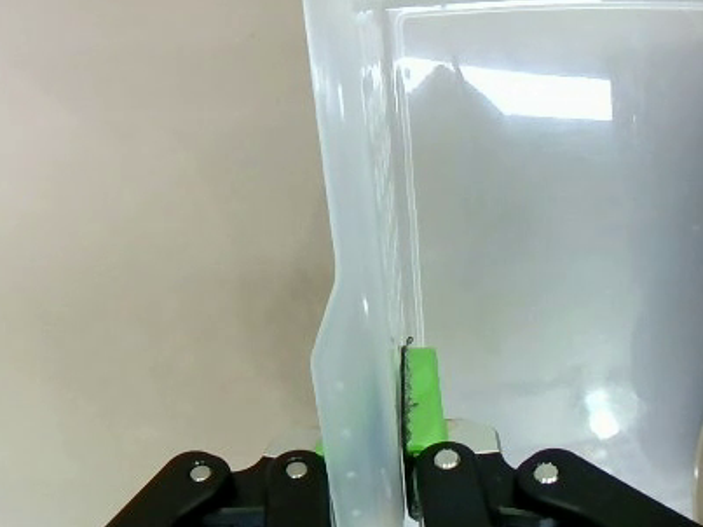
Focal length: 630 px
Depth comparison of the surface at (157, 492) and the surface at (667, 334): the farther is the surface at (667, 334).
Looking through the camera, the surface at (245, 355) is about 217 mm away.
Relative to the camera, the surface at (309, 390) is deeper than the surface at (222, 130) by 32 mm.
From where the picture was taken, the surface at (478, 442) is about 120 mm away.
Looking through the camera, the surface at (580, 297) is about 190 mm away.
